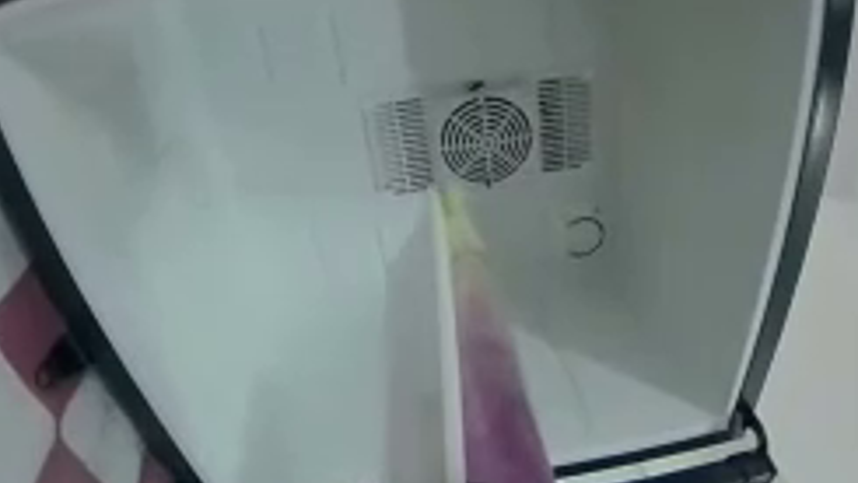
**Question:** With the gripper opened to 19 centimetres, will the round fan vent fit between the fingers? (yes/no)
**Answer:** Yes

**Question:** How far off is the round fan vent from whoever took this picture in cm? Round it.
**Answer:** 48 centimetres

